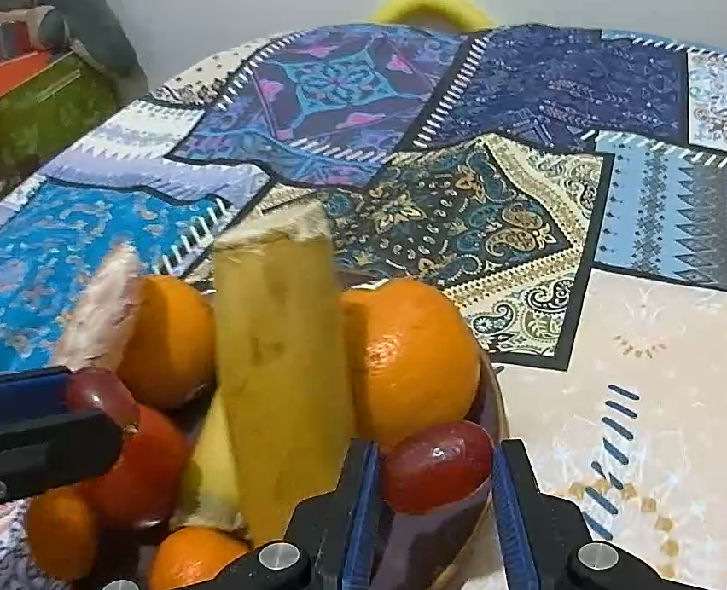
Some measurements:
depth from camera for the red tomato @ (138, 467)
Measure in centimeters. 16.5cm from the camera.
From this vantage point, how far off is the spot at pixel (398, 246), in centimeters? The camera is 29.9cm from the spot at pixel (398, 246).
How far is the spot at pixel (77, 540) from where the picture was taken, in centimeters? The camera is 14.6cm from the spot at pixel (77, 540).
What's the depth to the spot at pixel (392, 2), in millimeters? That's 1123mm.
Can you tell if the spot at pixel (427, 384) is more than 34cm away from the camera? No.
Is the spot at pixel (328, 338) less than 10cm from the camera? No.
